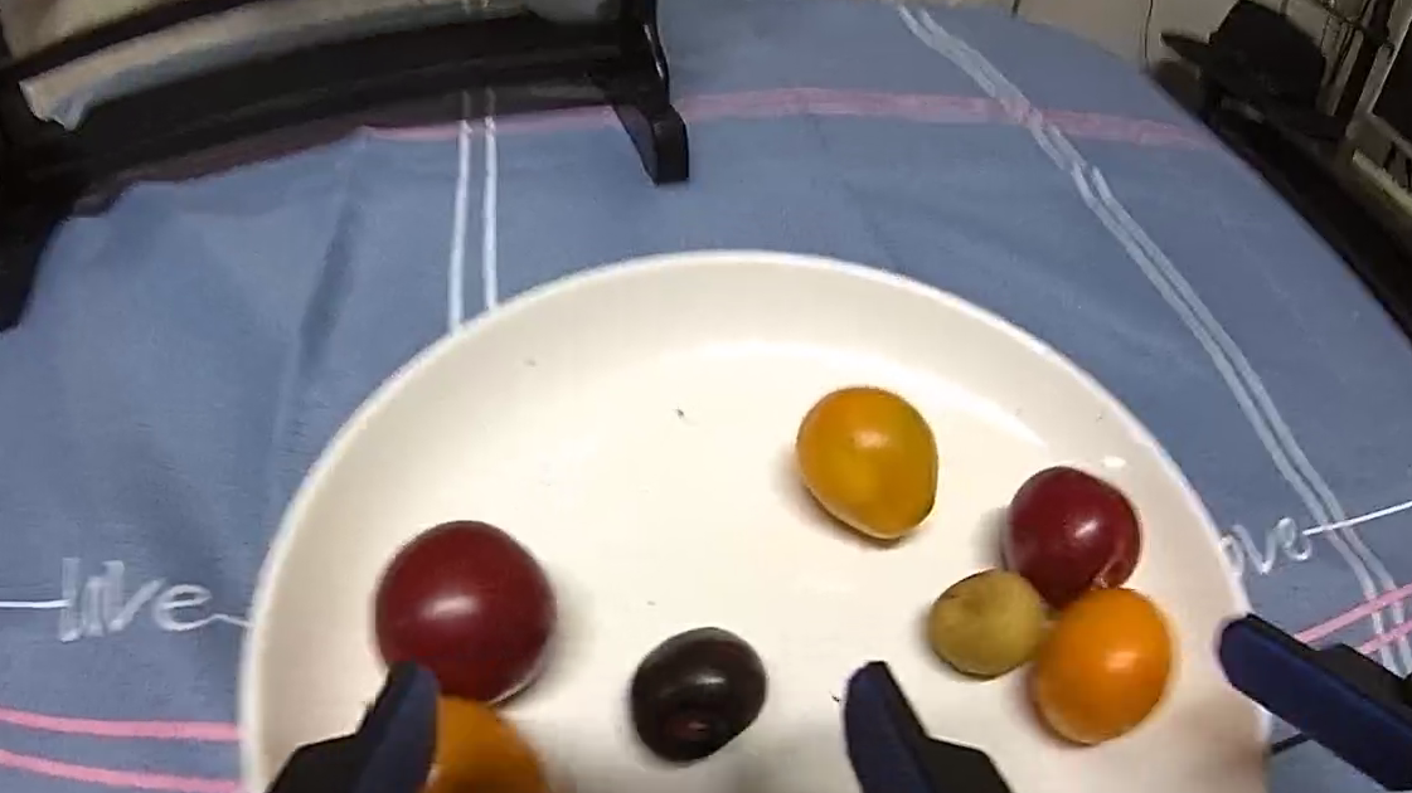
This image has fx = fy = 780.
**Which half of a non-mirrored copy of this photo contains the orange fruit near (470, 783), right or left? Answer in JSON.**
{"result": "left"}

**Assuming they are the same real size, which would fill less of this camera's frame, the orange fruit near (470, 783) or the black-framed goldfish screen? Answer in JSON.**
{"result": "the black-framed goldfish screen"}

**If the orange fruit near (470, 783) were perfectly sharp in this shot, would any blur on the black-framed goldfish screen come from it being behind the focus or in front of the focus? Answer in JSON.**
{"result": "behind the focus"}

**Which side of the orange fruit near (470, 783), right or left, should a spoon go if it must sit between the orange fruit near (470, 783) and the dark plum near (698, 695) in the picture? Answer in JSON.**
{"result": "right"}

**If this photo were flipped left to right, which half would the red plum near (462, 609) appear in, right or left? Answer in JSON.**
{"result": "right"}

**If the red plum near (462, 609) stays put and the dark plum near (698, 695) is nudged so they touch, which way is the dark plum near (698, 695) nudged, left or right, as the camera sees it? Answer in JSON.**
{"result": "left"}

